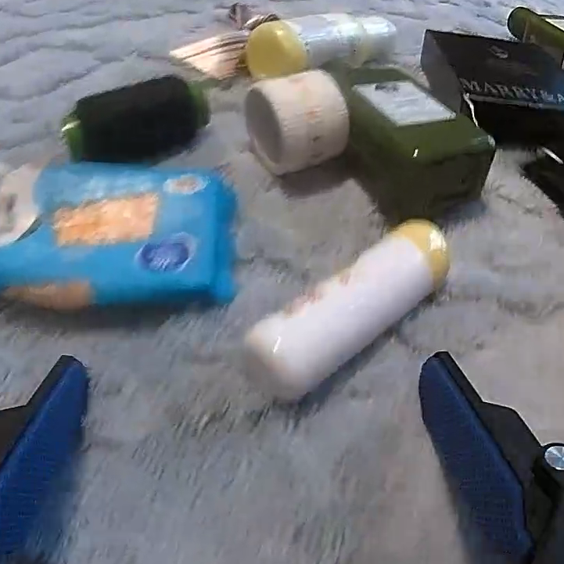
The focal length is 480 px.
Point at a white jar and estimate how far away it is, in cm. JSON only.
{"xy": [296, 116], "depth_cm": 15.1}
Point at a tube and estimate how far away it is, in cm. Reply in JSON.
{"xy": [350, 310], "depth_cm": 11.2}
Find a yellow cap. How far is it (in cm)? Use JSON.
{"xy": [428, 246], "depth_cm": 12.7}
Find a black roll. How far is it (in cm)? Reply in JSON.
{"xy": [135, 116], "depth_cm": 16.2}
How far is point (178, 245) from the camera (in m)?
0.129
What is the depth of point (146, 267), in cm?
12.4
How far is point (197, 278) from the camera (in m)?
0.123
